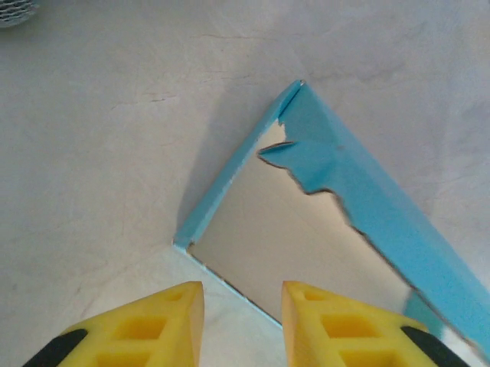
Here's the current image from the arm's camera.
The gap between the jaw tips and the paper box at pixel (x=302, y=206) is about 133 millimetres.
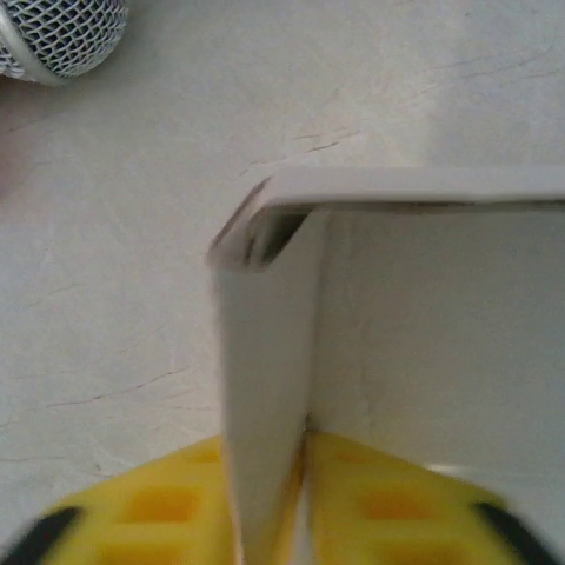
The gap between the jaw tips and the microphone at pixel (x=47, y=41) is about 117 millimetres.
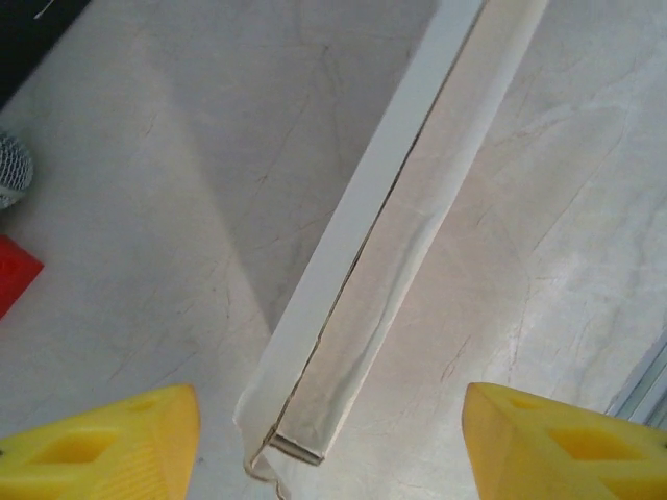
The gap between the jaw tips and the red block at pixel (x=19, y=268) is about 227 millimetres.
